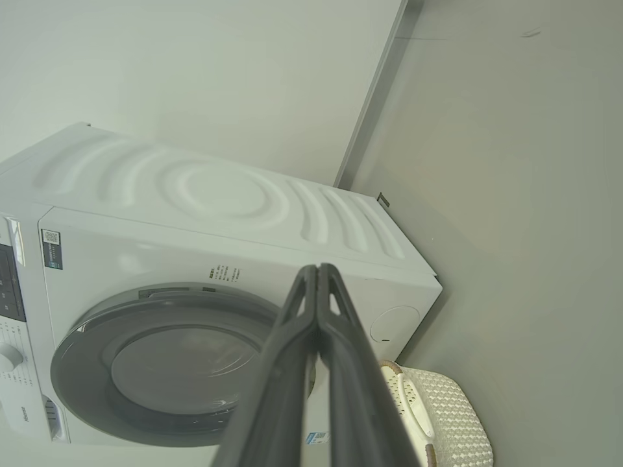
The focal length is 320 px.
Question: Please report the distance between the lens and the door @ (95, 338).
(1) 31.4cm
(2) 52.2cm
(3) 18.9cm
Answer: (2) 52.2cm

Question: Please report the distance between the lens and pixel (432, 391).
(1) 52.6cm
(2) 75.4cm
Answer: (1) 52.6cm

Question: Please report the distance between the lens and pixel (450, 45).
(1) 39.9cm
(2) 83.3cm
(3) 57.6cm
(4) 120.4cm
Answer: (2) 83.3cm

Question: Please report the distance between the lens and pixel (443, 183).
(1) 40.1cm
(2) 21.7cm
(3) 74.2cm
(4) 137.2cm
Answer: (3) 74.2cm

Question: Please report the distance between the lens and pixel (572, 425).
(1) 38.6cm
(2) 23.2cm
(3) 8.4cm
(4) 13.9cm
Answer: (1) 38.6cm

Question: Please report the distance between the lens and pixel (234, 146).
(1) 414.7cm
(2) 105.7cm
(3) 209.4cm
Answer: (2) 105.7cm

